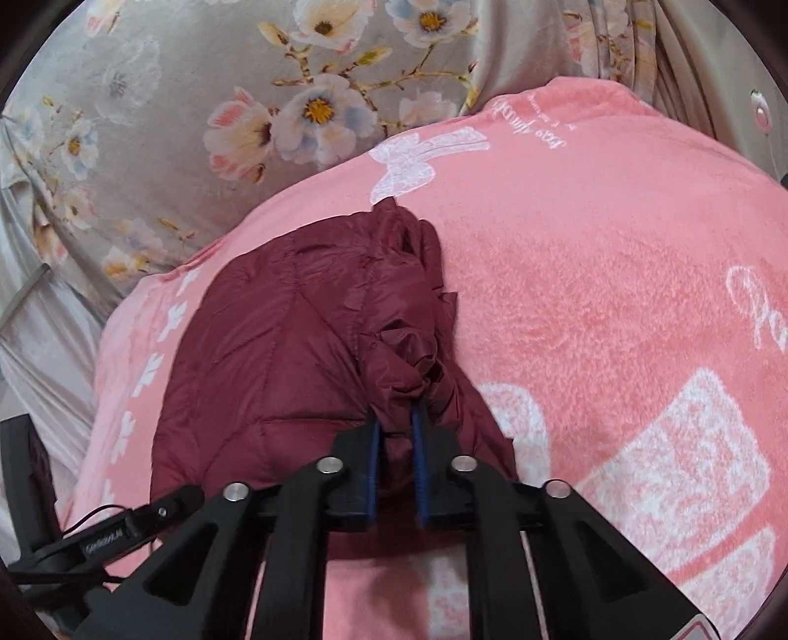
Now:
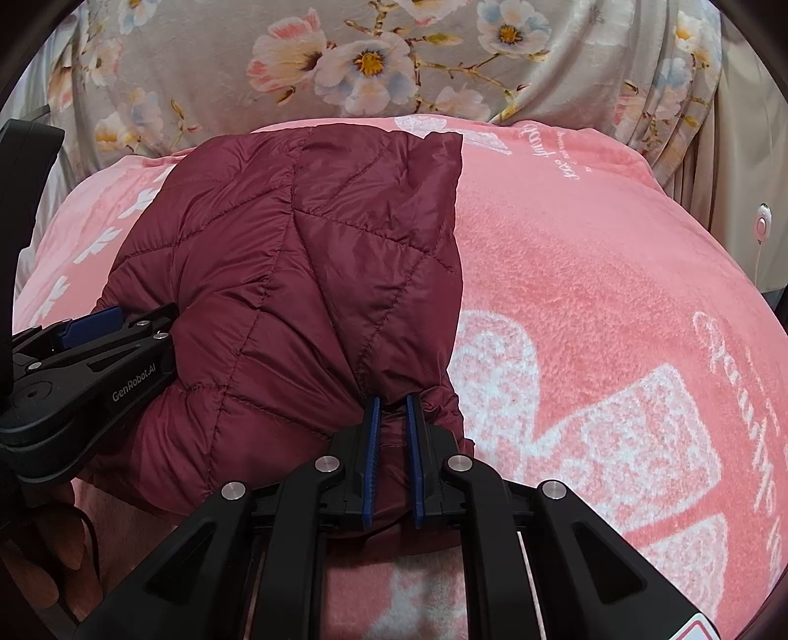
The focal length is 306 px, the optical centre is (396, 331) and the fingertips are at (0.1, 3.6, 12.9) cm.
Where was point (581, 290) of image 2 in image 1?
[590, 312]
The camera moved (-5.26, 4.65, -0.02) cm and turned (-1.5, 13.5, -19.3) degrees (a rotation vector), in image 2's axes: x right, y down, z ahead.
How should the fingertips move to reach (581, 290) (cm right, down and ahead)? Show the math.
In image 1: (590, 312)
Lens distortion: noticeable, but triangulation still works here
With the camera's turn undone = (590, 312) rotated by (1.5, -13.5, 19.3) degrees = (499, 354)
Disparity in x = 499 - 581 = -82 px
Pixels from centre = 499 - 396 = 103 px
Depth = (focal length * move right - pixels from centre * move ahead) / disparity = (306 * (-5.26) - 103 * (-0.02)) / (-82) = (-1609.56 - (-2.06)) / (-82) = -1607.5 / (-82) = 19.6 cm
Right of the camera: about 13.8 cm
Down from the camera: about -3.1 cm
Offset = (right, down, depth) - fingertips = (13.8, -3.1, 19.6) - (0.1, 3.6, 12.9) = (13.7, -6.7, 6.7) cm
Between the fingers? no
